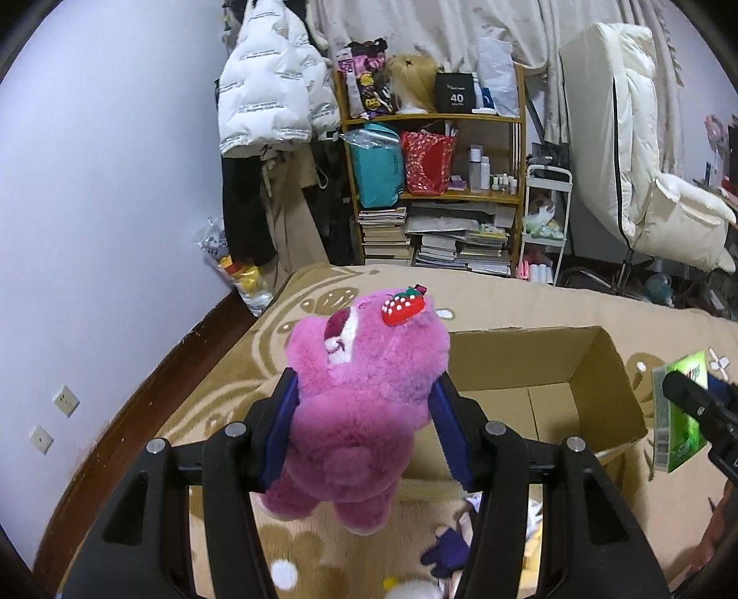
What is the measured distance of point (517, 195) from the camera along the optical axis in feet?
3.09

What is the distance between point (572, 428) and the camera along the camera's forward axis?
0.26 meters

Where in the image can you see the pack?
[678,414]

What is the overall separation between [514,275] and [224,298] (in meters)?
1.32

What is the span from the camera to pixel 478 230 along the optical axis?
108.9 centimetres

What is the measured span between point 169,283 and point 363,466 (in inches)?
46.14

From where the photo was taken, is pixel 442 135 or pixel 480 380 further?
pixel 442 135

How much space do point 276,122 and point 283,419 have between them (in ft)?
2.77

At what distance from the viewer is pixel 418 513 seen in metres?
0.23

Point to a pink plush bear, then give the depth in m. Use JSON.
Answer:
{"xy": [364, 396], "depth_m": 0.097}

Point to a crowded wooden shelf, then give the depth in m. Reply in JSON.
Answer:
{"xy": [477, 196], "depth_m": 0.997}

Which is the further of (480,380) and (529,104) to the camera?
(529,104)

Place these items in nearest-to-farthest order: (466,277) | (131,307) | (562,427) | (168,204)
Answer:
(562,427) → (466,277) → (131,307) → (168,204)

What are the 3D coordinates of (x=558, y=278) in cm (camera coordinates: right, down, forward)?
(93.6, -10.7, 115.0)

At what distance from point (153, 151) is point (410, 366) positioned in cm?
120.1

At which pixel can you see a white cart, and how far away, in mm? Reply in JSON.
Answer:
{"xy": [548, 221], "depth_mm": 946}

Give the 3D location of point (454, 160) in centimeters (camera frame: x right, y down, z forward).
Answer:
(37.7, -59.9, 106.4)

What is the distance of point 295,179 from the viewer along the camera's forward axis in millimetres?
1029

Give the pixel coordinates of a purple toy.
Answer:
(445,550)

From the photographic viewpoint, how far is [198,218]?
1013mm

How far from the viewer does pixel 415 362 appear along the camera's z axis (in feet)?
0.33

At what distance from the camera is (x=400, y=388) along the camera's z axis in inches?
3.92
